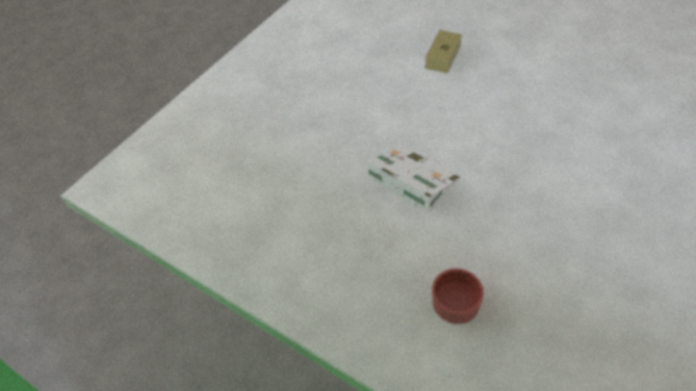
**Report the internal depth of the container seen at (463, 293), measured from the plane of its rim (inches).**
About 1.0 inches

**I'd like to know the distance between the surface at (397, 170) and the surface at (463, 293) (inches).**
About 7.8 inches

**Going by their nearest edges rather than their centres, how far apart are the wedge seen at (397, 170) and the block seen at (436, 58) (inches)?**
About 7.1 inches

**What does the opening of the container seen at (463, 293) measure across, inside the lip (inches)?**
About 2.2 inches

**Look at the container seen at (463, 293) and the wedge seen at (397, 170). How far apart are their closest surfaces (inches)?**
About 4.3 inches

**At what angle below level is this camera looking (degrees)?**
About 52 degrees

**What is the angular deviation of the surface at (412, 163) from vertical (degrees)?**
About 66 degrees

